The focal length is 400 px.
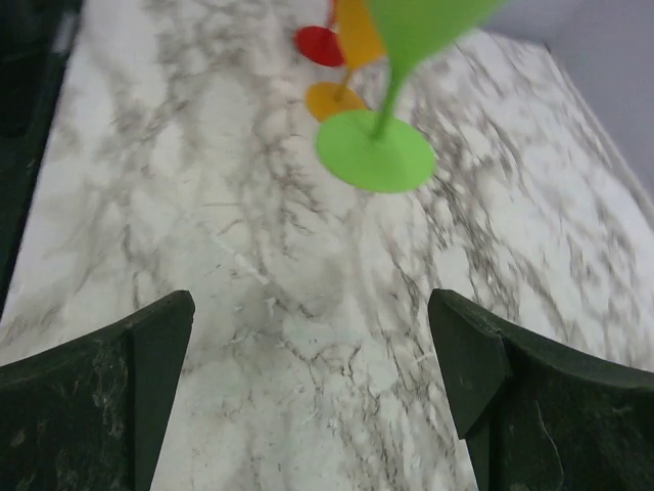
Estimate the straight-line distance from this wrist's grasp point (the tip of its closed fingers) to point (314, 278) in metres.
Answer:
0.19

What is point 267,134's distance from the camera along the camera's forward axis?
0.40 meters

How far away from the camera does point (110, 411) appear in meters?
0.09

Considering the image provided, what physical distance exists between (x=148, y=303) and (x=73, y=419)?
22.5 cm

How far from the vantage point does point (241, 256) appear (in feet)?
1.08

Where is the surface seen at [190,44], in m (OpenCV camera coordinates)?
(-0.150, -0.220, 0.432)

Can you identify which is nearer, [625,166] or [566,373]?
[566,373]

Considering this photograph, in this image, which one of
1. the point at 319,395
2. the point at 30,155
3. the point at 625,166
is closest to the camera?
the point at 319,395

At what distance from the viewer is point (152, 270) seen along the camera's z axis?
0.984ft

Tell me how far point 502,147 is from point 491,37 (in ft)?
0.89

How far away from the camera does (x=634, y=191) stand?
57.3cm

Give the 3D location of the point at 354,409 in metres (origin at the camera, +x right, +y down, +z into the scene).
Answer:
(0.019, 0.119, 0.296)

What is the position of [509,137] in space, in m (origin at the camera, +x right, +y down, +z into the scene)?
(0.241, -0.147, 0.535)

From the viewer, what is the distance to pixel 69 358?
8.4 centimetres

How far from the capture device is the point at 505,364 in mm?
88

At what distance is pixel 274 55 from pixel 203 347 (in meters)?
0.35

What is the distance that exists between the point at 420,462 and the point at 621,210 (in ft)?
1.51

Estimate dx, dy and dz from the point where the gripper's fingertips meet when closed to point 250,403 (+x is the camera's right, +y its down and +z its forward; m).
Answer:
(-0.047, 0.089, 0.127)

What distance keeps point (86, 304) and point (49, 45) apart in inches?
10.10

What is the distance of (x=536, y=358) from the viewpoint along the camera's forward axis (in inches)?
3.18

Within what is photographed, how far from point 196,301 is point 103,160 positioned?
147 mm

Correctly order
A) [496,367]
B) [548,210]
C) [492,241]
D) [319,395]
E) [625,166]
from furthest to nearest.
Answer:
[625,166]
[548,210]
[492,241]
[319,395]
[496,367]

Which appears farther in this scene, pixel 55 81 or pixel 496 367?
pixel 55 81

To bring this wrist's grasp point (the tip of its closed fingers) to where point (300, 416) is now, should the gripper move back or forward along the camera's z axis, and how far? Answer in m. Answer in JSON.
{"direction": "forward", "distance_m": 0.133}

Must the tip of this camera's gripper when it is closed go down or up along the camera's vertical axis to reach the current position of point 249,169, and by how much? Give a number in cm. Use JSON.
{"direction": "up", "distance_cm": 9.1}

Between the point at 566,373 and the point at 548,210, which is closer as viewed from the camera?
the point at 566,373

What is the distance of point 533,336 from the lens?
0.10 meters
